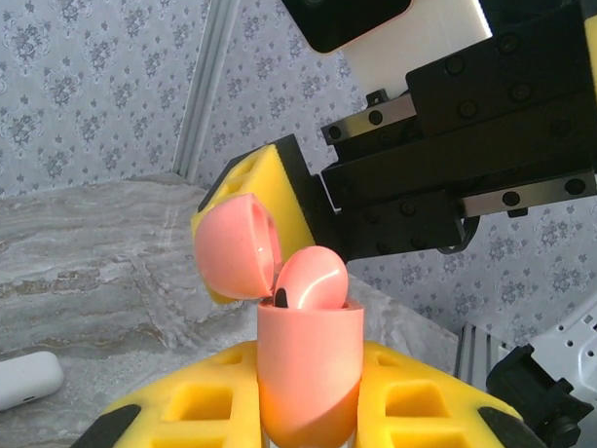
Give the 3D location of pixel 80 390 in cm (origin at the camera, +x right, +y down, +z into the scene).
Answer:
(-20.8, 15.8, 36.2)

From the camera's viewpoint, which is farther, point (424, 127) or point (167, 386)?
point (424, 127)

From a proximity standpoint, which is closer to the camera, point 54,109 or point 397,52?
point 397,52

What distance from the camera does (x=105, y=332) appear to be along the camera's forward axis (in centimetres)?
43.0

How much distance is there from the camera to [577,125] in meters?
0.12

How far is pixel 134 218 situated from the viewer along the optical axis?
0.66 metres

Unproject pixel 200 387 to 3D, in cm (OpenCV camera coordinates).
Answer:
(-1.8, 2.9, 6.9)

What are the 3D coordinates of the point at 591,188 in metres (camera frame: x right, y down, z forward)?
(0.098, -0.012, 0.125)

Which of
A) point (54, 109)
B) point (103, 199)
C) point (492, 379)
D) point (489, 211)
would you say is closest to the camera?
point (489, 211)

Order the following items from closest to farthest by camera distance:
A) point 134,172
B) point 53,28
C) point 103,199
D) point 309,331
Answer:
point 309,331
point 53,28
point 103,199
point 134,172

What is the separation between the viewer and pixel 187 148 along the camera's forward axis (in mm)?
925

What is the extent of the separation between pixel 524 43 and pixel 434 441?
11.3 centimetres

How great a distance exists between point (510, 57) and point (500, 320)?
0.72 m

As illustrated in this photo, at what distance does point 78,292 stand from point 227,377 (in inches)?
18.82

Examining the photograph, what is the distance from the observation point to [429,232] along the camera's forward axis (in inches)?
5.96

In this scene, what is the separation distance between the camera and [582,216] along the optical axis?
24.70 inches

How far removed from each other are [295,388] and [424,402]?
24 mm

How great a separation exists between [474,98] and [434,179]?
0.106 ft

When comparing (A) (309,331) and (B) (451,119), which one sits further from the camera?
(B) (451,119)

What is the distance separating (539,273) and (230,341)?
55.3 centimetres

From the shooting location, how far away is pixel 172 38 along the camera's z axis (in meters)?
0.76

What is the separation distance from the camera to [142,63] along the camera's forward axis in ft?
2.38

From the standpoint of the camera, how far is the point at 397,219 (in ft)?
0.51
